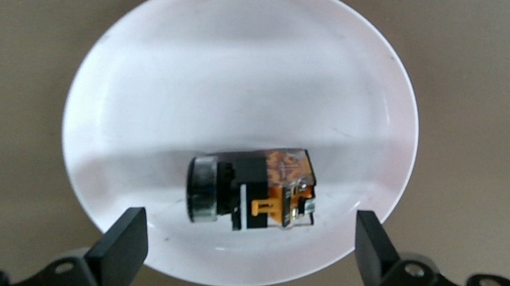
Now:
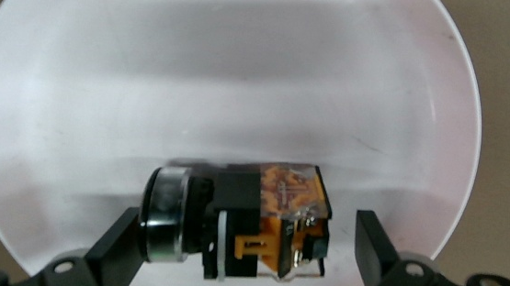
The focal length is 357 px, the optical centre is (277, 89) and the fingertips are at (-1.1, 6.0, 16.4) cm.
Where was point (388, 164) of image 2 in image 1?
[357, 144]
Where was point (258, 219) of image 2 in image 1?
[266, 188]
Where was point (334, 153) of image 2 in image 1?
[317, 138]
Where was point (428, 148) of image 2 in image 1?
[384, 132]
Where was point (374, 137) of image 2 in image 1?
[346, 127]
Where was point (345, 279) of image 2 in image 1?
[330, 227]
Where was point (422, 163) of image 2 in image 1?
[381, 142]
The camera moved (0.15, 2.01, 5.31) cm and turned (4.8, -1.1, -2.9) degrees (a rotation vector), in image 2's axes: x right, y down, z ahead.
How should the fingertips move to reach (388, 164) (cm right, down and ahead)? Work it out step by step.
Match in image 1: (357, 144)
Lens distortion: small
Without the rotation = (357, 144) rotated by (-4.8, 1.1, 2.9) degrees = (362, 180)
Parallax in x = 362 - 388 = -26 px
Pixels from centre = 362 - 277 = 85 px
Depth = (focal length × move right - pixels from centre × move ahead) / parallax = (357 × 0.15 - 85 × 5.31) / (-26) = (53.55 - 451.35) / (-26) = -397.8 / (-26) = 15.3 cm
Right of the camera = (x - centre x) × depth / focal length = (388 - 277) × 15.3 / 357 = 4.8 cm
Down from the camera = (y - centre y) × depth / focal length = (164 - 89) × 15.3 / 357 = 3.2 cm
Offset = (right, down, depth) - fingertips = (4.8, 3.2, 15.3) - (-1.1, 6.0, 16.4) = (5.9, -2.8, -1.1) cm
Is that point where the fingertips would close? no
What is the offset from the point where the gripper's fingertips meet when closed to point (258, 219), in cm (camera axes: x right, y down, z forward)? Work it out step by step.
Match in image 1: (266, 188)
Lens distortion: small
Without the rotation = (266, 188) rotated by (-4.8, 1.1, 2.9) degrees = (267, 220)
Parallax in x = 267 - 258 = 9 px, too small to triangulate
Estimated depth ≈ 11.9 cm
Right of the camera = (x - centre x) × depth / focal length = (258 - 277) × 11.9 / 357 = -0.6 cm
Down from the camera = (y - centre y) × depth / focal length = (219 - 89) × 11.9 / 357 = 4.3 cm
Offset = (right, down, depth) - fingertips = (-0.6, 4.3, 11.9) - (-1.1, 6.0, 16.4) = (0.5, -1.7, -4.5) cm
Is that point where the fingertips would close? no
